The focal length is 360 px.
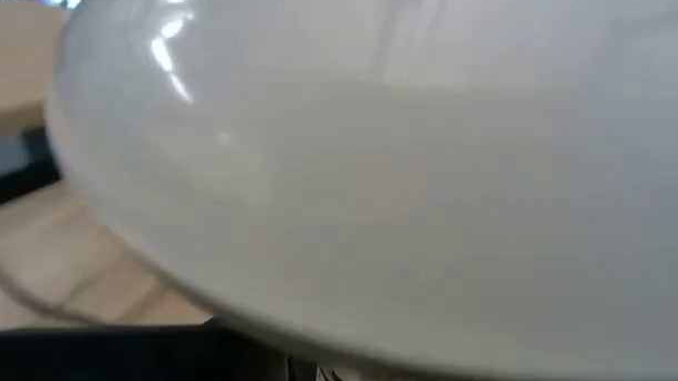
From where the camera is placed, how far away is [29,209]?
1.054ft

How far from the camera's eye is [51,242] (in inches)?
11.47

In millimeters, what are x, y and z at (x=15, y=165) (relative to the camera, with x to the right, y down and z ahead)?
(-331, -26, 367)

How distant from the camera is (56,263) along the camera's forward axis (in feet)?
0.899

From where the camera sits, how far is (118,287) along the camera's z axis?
0.264 meters

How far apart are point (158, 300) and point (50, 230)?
5.15 inches

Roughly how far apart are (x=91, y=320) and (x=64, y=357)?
0.252m

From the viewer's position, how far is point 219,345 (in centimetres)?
3.5

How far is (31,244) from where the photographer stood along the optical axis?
28.7 centimetres

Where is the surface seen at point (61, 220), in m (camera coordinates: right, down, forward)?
(-0.245, 0.026, 0.316)

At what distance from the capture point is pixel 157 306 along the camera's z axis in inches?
10.00

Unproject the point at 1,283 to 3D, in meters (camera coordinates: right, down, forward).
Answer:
(-0.237, 0.065, 0.251)

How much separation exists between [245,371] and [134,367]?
0.039ft

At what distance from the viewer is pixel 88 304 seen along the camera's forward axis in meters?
0.248

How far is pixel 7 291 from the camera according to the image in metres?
0.246
